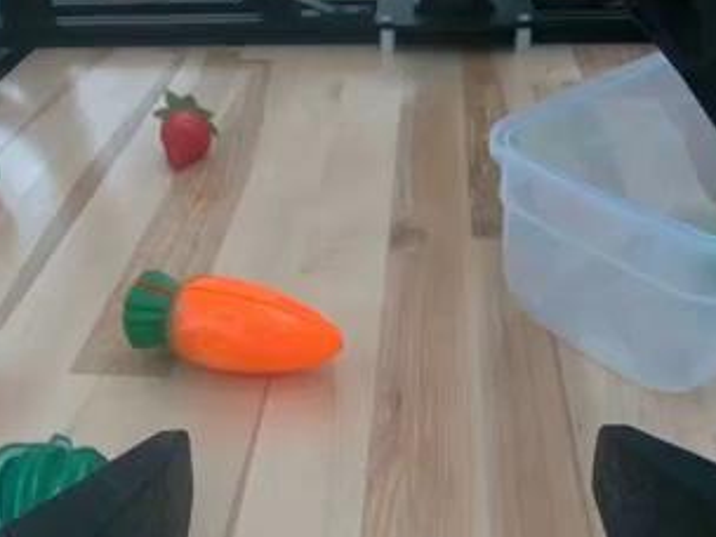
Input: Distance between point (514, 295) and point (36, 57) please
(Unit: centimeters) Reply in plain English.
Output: The distance of point (514, 295) from point (36, 57) is about 48.8 cm.
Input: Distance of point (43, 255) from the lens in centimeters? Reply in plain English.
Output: The distance between the camera and point (43, 255) comes out to 40.0 cm.
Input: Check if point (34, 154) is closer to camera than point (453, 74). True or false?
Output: true
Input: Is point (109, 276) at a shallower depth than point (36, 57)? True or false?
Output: true
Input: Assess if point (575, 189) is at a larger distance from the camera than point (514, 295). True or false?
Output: false
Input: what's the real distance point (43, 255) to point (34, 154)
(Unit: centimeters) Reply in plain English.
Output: In the real scene, point (43, 255) and point (34, 154) are separated by 13.0 cm, point to point.
